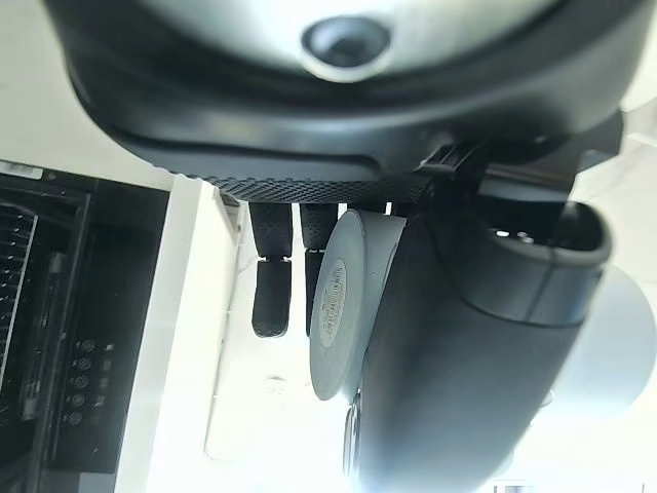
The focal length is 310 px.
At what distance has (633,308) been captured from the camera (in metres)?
0.099

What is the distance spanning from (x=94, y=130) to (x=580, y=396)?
1.854 ft

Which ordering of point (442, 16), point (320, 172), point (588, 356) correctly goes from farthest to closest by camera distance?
point (588, 356) → point (320, 172) → point (442, 16)

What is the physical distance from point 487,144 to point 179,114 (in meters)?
0.053

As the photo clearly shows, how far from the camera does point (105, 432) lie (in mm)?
422

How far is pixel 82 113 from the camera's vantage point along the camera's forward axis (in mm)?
415

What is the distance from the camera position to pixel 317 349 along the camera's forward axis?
11.7 centimetres

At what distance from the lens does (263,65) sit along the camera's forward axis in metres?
0.048

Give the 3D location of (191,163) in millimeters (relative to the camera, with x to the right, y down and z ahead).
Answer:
(-32, -20, 65)

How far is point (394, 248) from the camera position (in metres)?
0.087

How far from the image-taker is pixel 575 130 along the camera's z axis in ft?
0.168

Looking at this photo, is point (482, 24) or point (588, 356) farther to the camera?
point (588, 356)

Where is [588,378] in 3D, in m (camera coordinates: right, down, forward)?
(0.075, 0.036, 0.095)

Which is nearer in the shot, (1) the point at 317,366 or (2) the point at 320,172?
(2) the point at 320,172

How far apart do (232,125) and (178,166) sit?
21 mm

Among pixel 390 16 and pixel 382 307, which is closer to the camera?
pixel 390 16

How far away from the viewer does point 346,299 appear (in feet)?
0.314

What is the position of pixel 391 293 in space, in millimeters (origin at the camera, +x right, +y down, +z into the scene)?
(10, 7, 67)

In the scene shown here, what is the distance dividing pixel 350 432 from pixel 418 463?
0.067ft

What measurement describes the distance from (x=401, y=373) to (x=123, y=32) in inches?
2.87

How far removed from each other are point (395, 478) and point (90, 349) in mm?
508

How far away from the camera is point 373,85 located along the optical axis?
0.049m

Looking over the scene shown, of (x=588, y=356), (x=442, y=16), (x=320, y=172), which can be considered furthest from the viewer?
(x=588, y=356)
